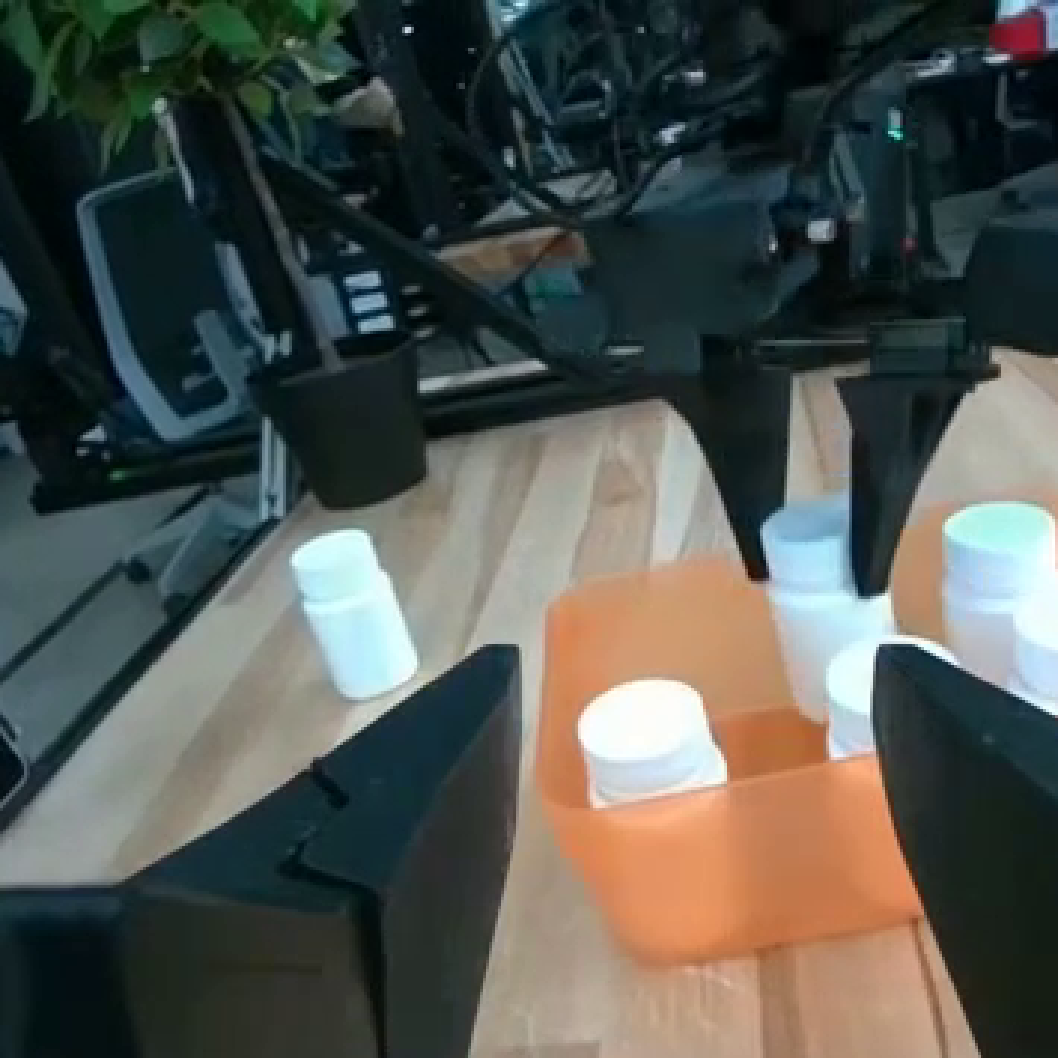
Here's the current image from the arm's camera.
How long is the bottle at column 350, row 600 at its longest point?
~76 millimetres
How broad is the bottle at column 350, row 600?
~38 millimetres
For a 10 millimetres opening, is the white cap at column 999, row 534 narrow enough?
no
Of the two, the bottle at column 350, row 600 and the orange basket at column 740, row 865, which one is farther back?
the bottle
